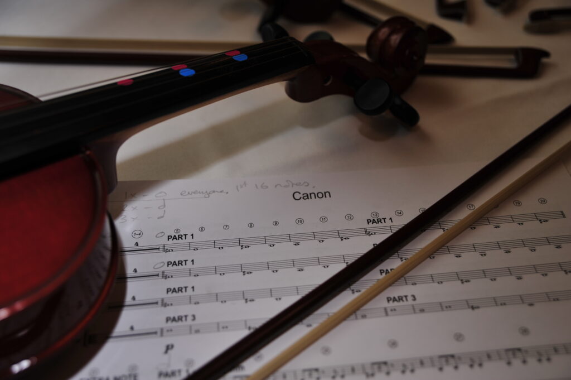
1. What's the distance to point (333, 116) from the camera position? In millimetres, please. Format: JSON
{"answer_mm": 448}
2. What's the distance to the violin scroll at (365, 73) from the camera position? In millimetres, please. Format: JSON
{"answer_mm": 414}
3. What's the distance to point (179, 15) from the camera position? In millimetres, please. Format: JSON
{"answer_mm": 499}
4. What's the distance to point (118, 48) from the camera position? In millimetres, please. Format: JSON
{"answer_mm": 465}
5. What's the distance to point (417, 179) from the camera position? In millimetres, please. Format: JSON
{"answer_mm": 413}
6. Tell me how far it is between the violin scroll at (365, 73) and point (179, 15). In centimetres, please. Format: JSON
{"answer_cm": 16.0}
